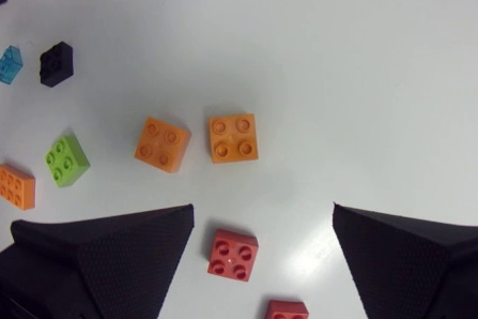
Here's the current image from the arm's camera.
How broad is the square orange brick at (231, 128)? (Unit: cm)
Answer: Measured across, the square orange brick at (231, 128) comes to 3.1 centimetres.
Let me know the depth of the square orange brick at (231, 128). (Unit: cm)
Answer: The estimated depth of the square orange brick at (231, 128) from the camera is 16.2 centimetres.
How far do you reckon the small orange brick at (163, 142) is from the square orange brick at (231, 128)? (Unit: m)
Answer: The small orange brick at (163, 142) and the square orange brick at (231, 128) sit about 0.048 metres from each other.
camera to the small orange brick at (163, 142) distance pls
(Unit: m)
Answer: The small orange brick at (163, 142) appears at a camera distance of 0.156 metres.
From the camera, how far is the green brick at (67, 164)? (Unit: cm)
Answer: From the viewpoint of this photo, the green brick at (67, 164) is 14.6 centimetres away.
